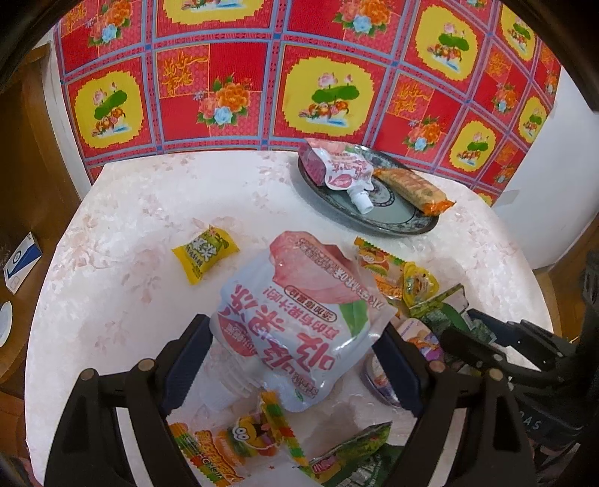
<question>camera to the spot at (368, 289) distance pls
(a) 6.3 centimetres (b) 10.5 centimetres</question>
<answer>(b) 10.5 centimetres</answer>
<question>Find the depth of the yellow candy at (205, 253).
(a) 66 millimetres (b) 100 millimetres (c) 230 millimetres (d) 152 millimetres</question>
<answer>(d) 152 millimetres</answer>
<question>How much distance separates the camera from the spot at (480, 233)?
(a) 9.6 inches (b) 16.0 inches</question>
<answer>(a) 9.6 inches</answer>
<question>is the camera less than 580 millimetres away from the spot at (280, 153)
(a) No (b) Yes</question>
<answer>(b) Yes</answer>
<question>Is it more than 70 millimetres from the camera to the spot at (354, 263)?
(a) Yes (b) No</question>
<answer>(a) Yes</answer>
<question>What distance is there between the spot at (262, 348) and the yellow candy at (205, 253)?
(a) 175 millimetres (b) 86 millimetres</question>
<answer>(b) 86 millimetres</answer>
